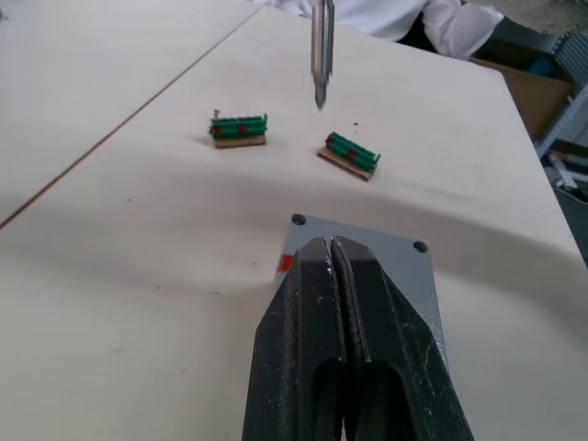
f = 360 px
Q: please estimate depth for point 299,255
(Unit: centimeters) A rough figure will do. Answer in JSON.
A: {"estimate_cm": 8}
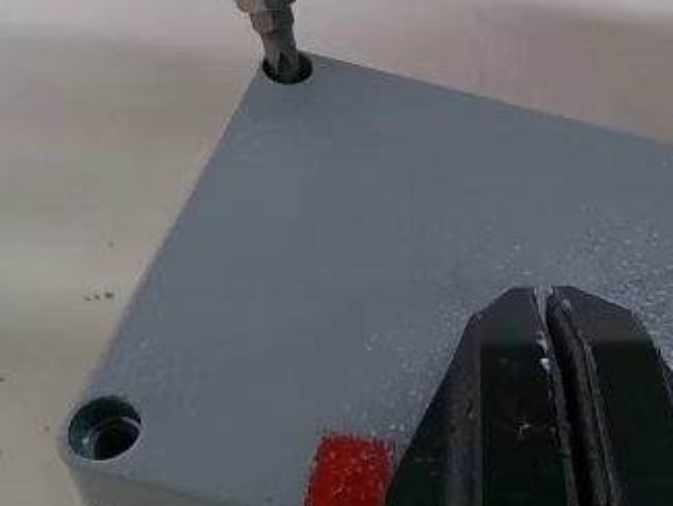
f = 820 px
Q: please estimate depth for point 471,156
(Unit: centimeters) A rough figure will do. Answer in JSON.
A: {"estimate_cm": 12}
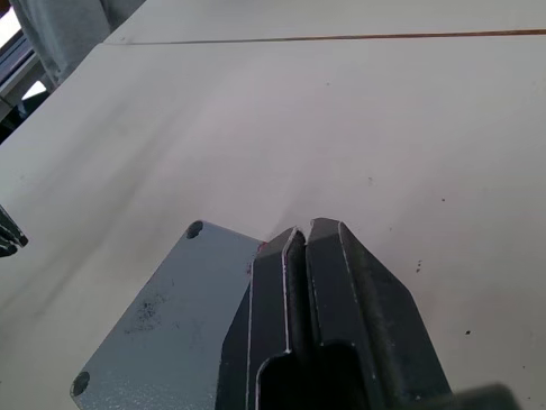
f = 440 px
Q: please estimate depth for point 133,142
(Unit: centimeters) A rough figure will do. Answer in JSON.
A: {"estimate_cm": 34}
